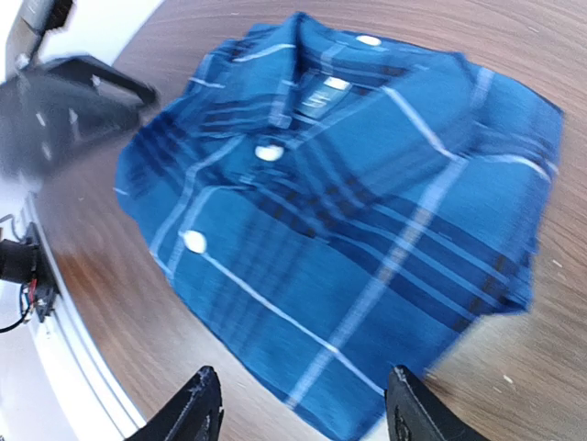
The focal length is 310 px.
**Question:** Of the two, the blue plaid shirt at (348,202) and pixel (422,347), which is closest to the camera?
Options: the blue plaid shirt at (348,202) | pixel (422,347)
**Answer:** pixel (422,347)

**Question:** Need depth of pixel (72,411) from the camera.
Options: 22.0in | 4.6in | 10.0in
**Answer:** 10.0in

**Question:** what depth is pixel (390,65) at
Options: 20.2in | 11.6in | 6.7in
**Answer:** 6.7in

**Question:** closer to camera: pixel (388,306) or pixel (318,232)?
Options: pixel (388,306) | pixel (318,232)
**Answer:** pixel (388,306)

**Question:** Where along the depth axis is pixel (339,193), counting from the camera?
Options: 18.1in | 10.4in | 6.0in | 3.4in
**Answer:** 6.0in

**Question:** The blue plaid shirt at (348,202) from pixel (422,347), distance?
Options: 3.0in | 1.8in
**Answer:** 3.0in

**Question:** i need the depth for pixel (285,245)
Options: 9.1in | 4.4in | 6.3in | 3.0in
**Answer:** 6.3in

